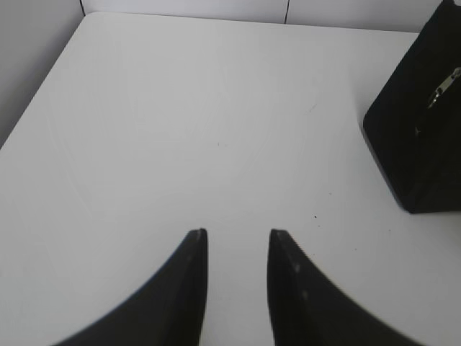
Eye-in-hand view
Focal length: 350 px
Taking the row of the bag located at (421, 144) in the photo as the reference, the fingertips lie below it.
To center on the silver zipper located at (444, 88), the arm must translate right.
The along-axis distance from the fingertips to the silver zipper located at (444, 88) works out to 247 mm.
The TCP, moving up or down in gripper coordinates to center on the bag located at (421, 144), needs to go 41 mm down.
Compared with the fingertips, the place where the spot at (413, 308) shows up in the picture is lower.
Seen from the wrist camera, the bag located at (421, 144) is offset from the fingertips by 197 mm right.
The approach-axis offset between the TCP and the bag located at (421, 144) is 261 mm.
